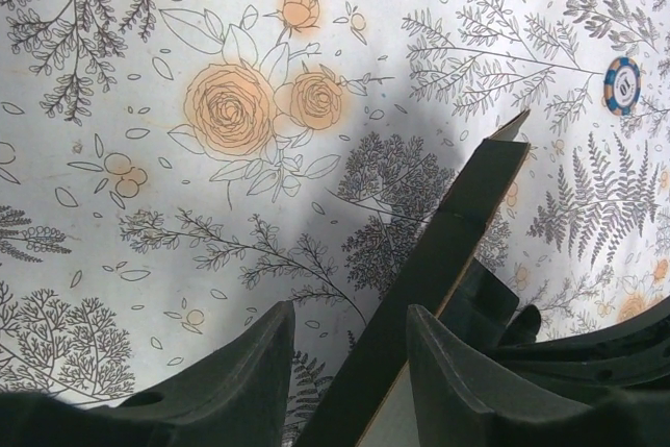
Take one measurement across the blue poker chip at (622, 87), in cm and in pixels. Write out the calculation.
Physical span ≈ 4.0 cm
Opposite edges: (622, 57), (622, 115)
Apparent span = 115 − 57 = 58 px
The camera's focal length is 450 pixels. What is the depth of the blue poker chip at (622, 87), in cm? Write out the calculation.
Distance from the camera = focal length × physical span / apparent span = 450 × 4.0 / 58 = 31.0 cm
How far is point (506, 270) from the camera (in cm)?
29.5
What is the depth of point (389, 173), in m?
0.237
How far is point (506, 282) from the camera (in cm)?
29.7
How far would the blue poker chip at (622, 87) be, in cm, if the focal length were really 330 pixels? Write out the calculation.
Distance from the camera = focal length × physical span / apparent span = 330 × 4.0 / 58 = 22.8 cm
